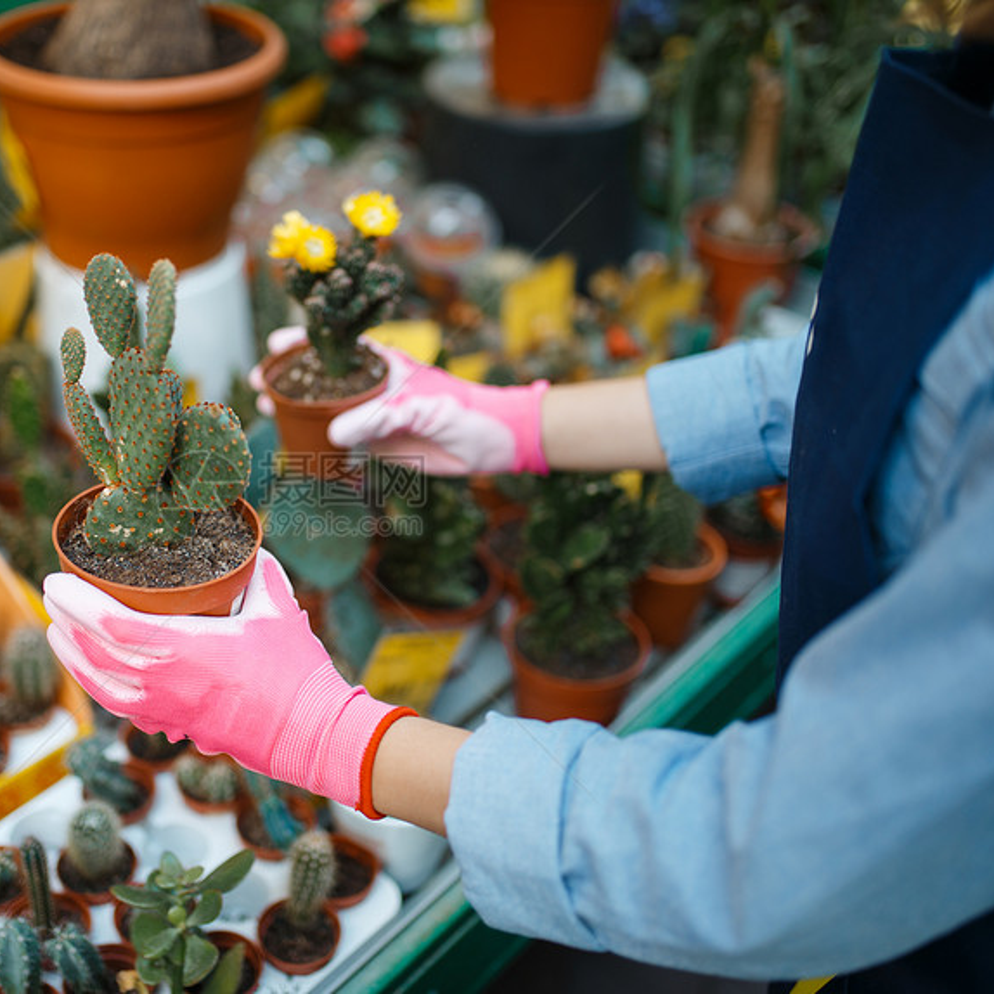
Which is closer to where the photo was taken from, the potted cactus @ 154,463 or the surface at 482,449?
the potted cactus @ 154,463
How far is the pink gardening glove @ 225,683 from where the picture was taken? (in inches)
29.4 inches
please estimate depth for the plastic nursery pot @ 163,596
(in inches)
28.8 inches
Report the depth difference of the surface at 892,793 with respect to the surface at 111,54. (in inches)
-21.3 inches
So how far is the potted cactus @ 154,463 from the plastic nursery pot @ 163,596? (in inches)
2.6 inches
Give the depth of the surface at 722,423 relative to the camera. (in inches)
35.9 inches
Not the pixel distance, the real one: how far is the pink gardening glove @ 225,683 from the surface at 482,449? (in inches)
12.0 inches
